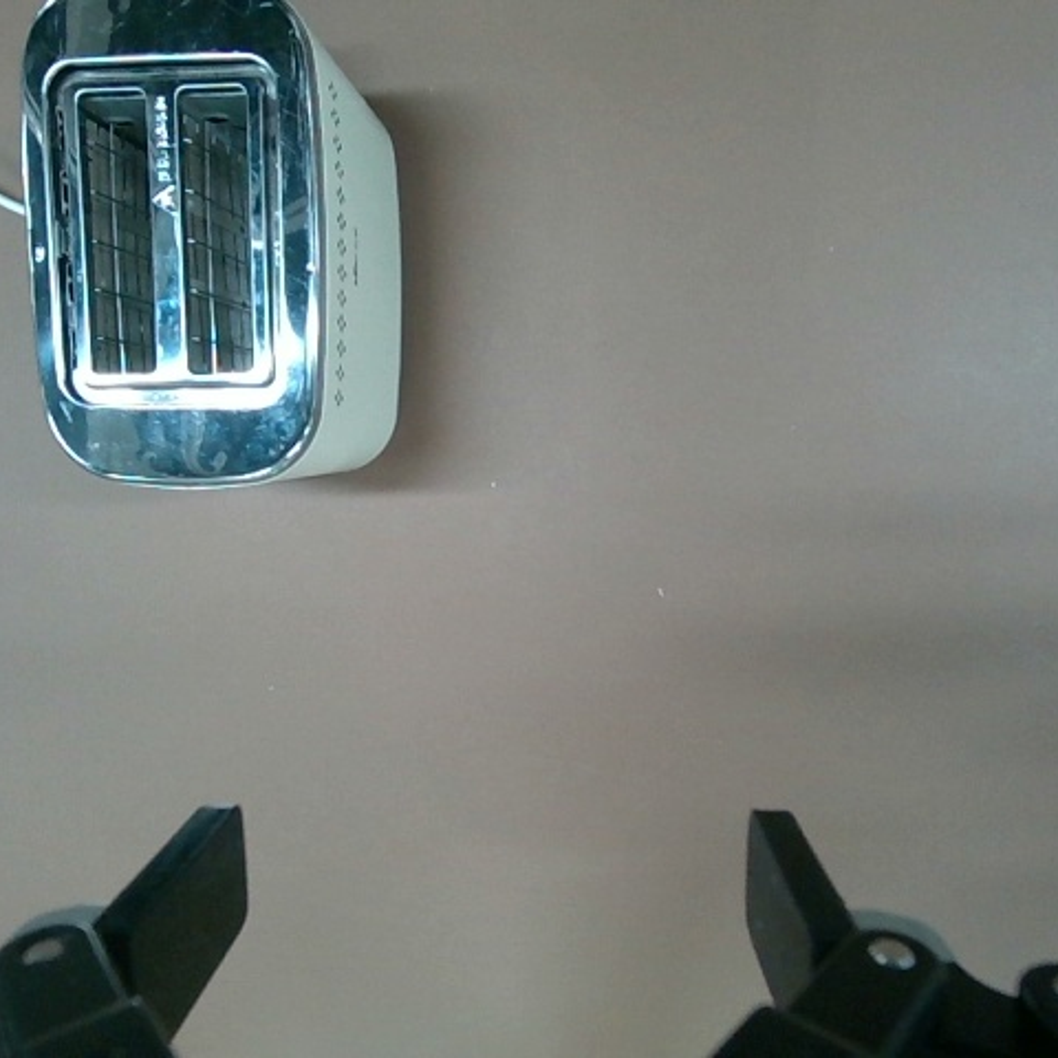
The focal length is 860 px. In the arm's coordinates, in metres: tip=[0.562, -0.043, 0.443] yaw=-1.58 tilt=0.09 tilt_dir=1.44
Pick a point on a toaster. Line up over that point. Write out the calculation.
Toaster: pixel (201, 241)
Going straight down, the gripper lands at: (591, 577)
Offset right in the picture ≈ -0.202 m
Offset up in the picture ≈ 0.203 m
Picture right, in the arm's axes = (cos(yaw), sin(yaw)) = (cos(-1.58), sin(-1.58)) = (-0.009, -1.000)
Picture up, in the arm's axes = (-sin(yaw), cos(yaw)) = (1.000, -0.009)
Move = offset right * picture right + offset up * picture up = -0.202 * (-0.009, -1.000) + 0.203 * (1.000, -0.009) = (0.205, 0.200) m
Target = tip + move = (0.562, -0.043) + (0.205, 0.200) = (0.767, 0.157) m
Distance to move = sqrt(0.205^2 + 0.200^2) = 0.286 m
Lined up already (within 0.02 m)? 0.286 >= 0.02, so no
